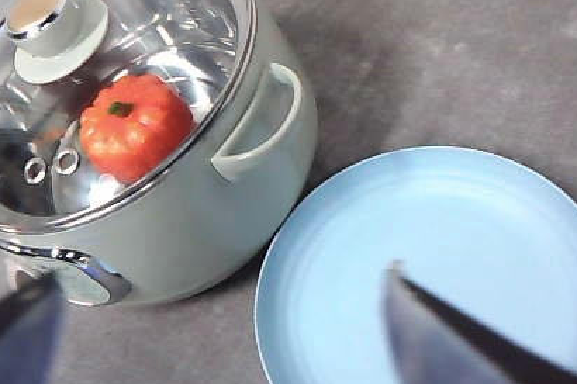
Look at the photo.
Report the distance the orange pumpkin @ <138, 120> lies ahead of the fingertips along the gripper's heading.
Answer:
28.6 cm
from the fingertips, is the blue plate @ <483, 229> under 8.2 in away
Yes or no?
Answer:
no
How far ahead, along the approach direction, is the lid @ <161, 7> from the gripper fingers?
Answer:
37.3 cm
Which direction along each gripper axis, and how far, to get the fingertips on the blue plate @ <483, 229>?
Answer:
right: 15.8 cm; down: 10.5 cm; forward: 23.0 cm
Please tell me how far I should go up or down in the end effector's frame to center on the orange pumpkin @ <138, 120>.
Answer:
down: 5.2 cm
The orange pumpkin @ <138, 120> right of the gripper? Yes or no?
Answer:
no
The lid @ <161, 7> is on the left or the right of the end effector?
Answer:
left
